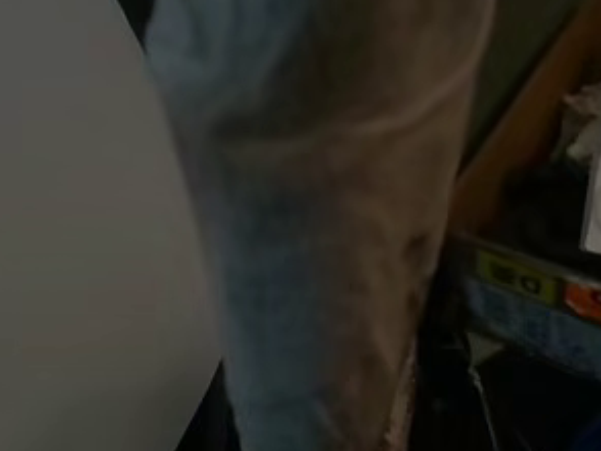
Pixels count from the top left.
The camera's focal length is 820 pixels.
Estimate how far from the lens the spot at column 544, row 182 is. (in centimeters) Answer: 77.8cm
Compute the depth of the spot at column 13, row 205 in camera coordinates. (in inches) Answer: 16.8in
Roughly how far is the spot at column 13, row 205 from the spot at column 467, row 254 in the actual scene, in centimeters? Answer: 40.4cm
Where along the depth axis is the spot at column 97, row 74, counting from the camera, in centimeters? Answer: 40.6cm
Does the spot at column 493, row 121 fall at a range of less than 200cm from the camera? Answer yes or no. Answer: Yes
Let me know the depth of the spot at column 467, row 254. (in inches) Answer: 27.6in
